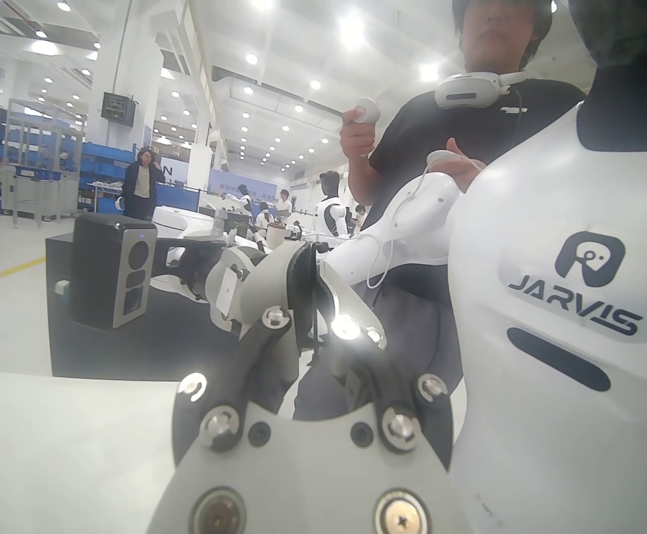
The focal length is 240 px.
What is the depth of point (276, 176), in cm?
715.9
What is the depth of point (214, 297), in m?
0.22
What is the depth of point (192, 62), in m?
5.46
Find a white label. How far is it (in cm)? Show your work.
Location: (225, 295)
Edge pixels: (220, 312), (232, 270)
Size in the image = √((232 - 220)² + (312 - 270)²) = 44 px
Real size ≈ 3.9 cm
Distance from the camera = focal length · real size / size in the image = 240 · 3.9 / 44 = 21.3 cm
